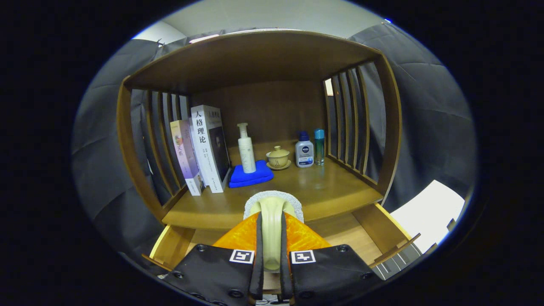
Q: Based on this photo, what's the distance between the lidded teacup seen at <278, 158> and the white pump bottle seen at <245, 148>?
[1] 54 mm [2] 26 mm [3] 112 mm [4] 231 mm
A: 3
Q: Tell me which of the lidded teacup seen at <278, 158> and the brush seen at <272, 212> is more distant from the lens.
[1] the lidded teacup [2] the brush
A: 1
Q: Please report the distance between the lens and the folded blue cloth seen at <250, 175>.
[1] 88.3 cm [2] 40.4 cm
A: 2
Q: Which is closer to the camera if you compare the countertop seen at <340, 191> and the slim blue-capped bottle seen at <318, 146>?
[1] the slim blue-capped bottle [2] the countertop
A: 2
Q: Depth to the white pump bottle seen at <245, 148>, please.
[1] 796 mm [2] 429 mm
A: 2
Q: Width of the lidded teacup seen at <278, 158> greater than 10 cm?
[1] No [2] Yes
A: 1
